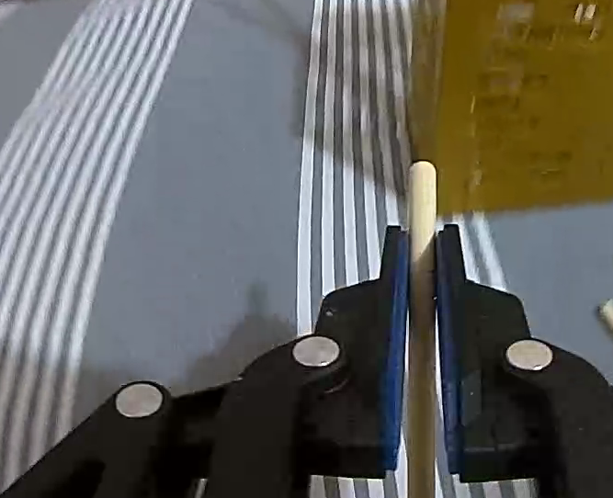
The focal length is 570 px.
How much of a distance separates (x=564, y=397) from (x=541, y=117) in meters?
0.170

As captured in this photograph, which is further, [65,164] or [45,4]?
[45,4]

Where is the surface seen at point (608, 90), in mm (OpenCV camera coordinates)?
(121, -60, 198)

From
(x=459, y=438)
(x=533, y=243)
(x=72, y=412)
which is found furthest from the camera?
(x=533, y=243)

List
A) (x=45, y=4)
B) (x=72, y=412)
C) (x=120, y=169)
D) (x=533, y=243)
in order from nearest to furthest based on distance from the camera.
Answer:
(x=72, y=412)
(x=533, y=243)
(x=120, y=169)
(x=45, y=4)

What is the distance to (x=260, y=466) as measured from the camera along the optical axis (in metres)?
0.065

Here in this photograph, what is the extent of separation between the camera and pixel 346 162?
28.0cm

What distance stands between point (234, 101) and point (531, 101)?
0.170 metres

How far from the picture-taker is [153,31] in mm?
360

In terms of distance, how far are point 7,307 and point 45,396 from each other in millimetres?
50

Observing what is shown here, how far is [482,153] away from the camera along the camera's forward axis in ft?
0.744

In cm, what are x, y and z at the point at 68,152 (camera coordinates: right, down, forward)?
(-13.4, -4.6, 29.5)

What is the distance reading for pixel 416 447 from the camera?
0.115m

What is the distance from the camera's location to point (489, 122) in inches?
8.41

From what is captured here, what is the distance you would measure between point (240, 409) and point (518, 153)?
190 millimetres

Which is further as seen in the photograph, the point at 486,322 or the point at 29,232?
the point at 29,232

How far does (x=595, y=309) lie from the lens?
21.5cm

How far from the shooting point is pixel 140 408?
7.5cm

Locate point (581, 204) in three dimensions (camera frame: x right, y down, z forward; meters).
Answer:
(0.130, -0.017, 0.249)

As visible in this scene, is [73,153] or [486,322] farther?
[73,153]

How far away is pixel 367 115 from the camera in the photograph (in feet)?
0.981

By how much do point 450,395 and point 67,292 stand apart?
0.207m

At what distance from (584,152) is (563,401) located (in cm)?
18.8
